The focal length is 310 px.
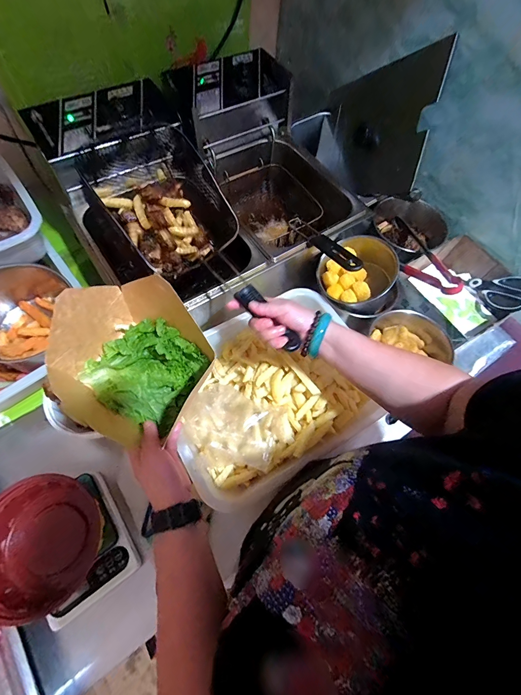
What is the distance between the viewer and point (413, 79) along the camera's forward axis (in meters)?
0.611

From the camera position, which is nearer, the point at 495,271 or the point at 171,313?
the point at 171,313

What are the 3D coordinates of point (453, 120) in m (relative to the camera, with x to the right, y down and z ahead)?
(0.394, -0.462, 0.627)

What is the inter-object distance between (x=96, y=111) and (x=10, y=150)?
0.300 metres

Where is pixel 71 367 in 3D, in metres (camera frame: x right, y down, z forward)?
(-0.264, 0.029, 0.429)

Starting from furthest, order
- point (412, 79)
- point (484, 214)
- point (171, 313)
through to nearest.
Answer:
point (484, 214) > point (412, 79) > point (171, 313)

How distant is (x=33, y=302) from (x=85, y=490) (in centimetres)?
37.8

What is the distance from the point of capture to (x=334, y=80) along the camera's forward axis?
2.792ft

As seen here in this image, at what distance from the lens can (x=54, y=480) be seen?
47.2 cm

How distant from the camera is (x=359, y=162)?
2.769ft

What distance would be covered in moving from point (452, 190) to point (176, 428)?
77.7cm

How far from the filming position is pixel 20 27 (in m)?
0.554

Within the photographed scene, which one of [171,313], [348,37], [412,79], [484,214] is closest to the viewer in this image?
[171,313]

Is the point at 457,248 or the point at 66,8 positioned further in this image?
the point at 457,248

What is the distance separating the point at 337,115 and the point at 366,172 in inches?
6.26

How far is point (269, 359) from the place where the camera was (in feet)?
1.813

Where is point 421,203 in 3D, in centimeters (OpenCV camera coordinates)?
(39.9, -35.6, 76.3)

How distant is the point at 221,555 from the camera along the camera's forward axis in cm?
47.7

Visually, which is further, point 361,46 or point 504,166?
point 361,46

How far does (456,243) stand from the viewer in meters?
0.739

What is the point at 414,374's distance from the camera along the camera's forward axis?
1.275 feet

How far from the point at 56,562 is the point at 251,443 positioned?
1.086ft

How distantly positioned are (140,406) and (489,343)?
2.477ft
